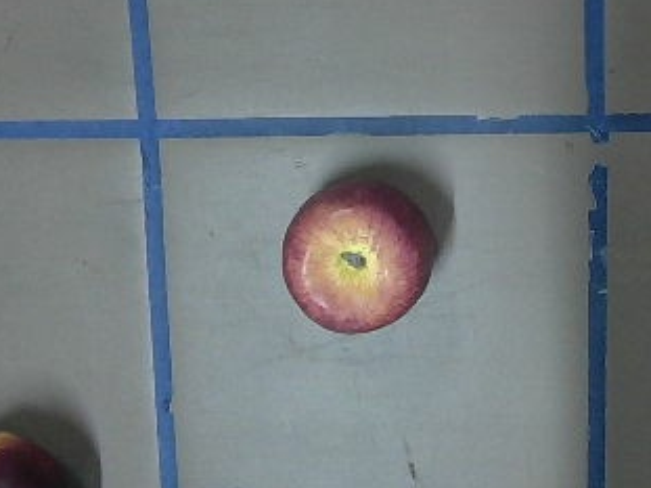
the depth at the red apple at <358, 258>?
The red apple at <358, 258> sits about 46.9 centimeters away.
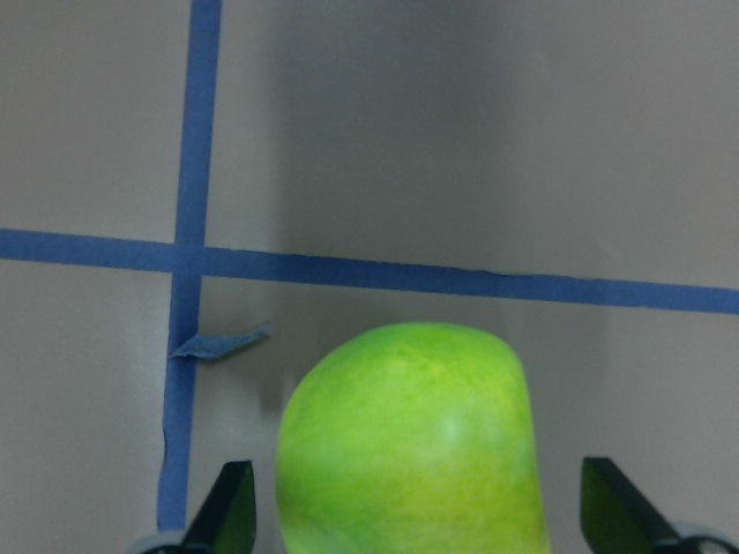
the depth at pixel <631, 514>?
Pixel <631, 514> sits about 11.5 centimeters away.
